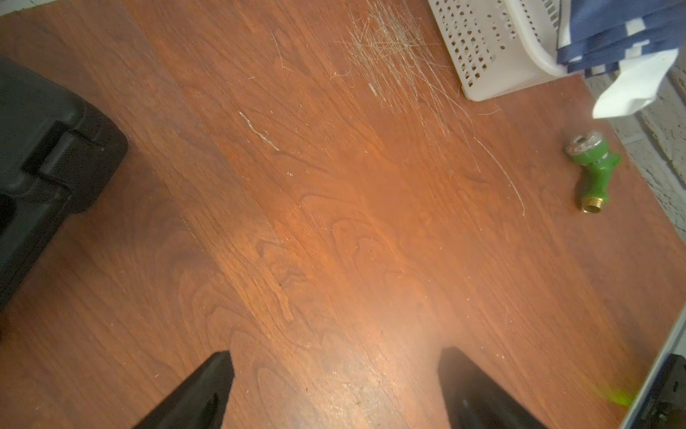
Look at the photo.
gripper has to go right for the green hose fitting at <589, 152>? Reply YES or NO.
YES.
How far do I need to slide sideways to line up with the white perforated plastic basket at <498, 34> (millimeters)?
171mm right.
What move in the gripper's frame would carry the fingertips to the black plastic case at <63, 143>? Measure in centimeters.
18.0cm left; 5.8cm up; 9.7cm forward.
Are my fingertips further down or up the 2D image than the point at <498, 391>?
Up.
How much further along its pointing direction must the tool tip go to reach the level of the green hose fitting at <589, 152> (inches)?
10.4in.
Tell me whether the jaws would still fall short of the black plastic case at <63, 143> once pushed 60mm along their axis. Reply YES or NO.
YES.
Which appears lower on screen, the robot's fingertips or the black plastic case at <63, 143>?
The robot's fingertips.
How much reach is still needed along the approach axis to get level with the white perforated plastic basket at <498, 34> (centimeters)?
24.9cm.
